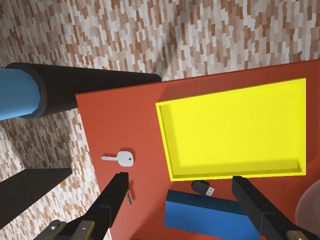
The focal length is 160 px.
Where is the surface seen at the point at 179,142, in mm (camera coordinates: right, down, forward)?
(28, 34, 242)

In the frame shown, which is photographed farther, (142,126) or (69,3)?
(69,3)

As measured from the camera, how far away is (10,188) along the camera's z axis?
1.25 metres

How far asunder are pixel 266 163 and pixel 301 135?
0.175 ft

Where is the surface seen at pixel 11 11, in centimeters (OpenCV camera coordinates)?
(-108.6, -79.3, 120.3)

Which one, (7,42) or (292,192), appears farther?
(7,42)

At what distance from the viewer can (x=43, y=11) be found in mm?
1155

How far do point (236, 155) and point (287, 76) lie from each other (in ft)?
0.38

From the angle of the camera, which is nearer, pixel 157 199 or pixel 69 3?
pixel 157 199

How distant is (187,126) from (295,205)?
0.621ft

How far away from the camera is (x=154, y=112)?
0.792 feet

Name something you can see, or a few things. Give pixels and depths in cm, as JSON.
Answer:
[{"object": "plug", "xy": [202, 187], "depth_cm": 24.4}, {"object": "bolt", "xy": [128, 197], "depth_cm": 28.2}, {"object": "tray", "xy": [236, 132], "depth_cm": 22.2}, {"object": "block", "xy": [208, 216], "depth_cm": 23.6}, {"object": "key", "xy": [122, 158], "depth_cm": 26.9}]

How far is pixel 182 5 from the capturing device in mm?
973

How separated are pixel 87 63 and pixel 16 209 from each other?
103.7cm

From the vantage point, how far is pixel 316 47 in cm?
89.2

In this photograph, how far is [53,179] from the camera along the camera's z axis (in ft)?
4.25

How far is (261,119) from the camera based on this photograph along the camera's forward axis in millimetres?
211

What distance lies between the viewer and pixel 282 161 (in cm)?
21.9
